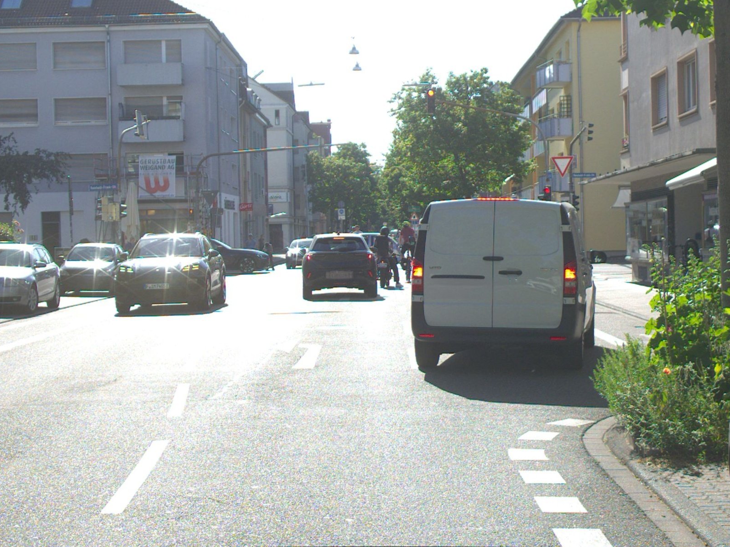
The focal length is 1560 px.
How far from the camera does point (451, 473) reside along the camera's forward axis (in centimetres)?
1027

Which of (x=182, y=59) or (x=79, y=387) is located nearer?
(x=79, y=387)

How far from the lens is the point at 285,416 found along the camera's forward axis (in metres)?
13.4

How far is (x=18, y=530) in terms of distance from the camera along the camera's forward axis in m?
8.37

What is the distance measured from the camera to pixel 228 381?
54.7 feet

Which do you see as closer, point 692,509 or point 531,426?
point 692,509

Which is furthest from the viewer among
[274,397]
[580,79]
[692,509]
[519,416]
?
[580,79]

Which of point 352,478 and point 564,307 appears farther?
point 564,307

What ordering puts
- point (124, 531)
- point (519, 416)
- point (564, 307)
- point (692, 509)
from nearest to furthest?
point (124, 531), point (692, 509), point (519, 416), point (564, 307)

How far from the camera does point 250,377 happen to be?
17.1 meters

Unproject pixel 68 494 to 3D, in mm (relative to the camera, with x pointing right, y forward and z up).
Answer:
(-1793, 9487, -1332)

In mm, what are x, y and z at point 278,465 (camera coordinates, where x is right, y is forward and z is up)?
(-589, 10593, -1289)

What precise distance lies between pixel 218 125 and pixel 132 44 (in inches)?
234

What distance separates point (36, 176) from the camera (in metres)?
72.1

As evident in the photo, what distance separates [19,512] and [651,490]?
151 inches

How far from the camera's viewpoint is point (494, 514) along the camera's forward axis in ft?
28.6

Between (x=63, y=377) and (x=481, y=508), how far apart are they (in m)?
9.76

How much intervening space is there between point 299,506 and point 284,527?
0.76 metres

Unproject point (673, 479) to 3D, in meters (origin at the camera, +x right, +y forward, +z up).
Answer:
(1.97, 9.95, -1.31)

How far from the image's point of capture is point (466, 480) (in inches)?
390

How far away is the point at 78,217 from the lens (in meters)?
79.4

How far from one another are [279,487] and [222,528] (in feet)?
4.66

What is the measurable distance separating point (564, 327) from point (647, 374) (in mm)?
4544
